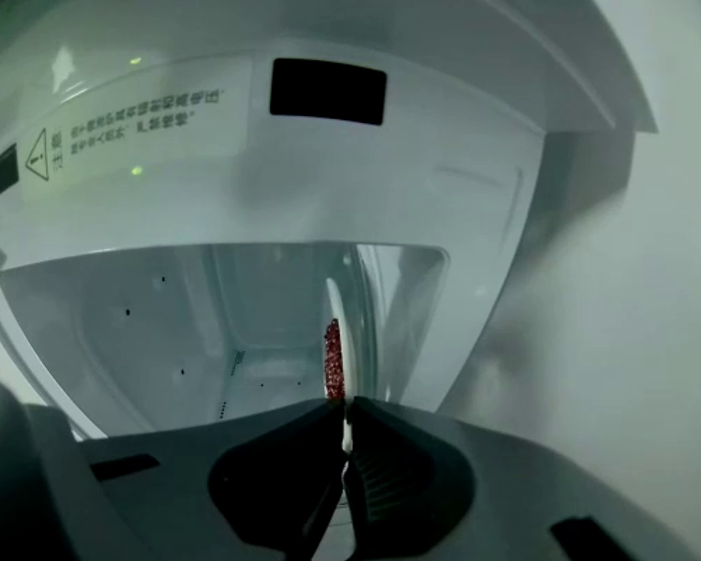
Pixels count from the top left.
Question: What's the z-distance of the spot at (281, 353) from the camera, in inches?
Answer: 14.1 inches

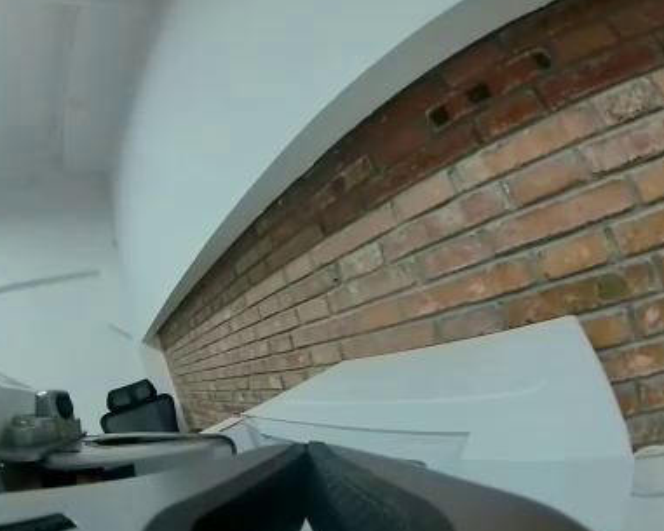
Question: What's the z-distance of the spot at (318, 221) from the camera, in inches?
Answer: 25.0 inches

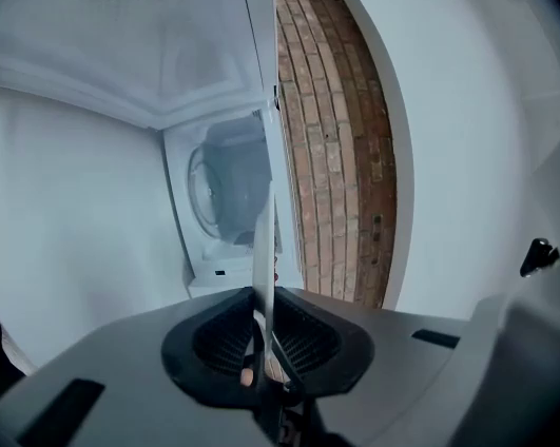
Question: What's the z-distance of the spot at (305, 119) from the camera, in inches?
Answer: 19.8 inches

